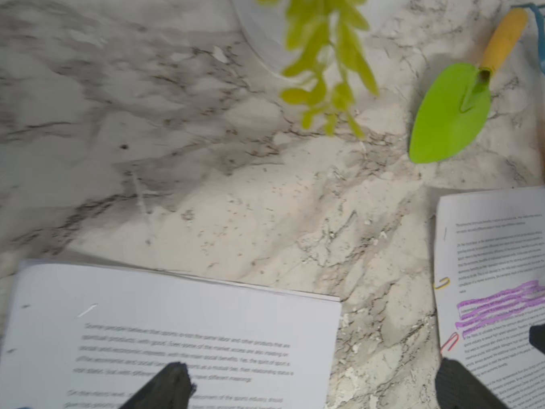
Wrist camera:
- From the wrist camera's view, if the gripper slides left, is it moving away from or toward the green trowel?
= away from
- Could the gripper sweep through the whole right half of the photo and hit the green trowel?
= yes
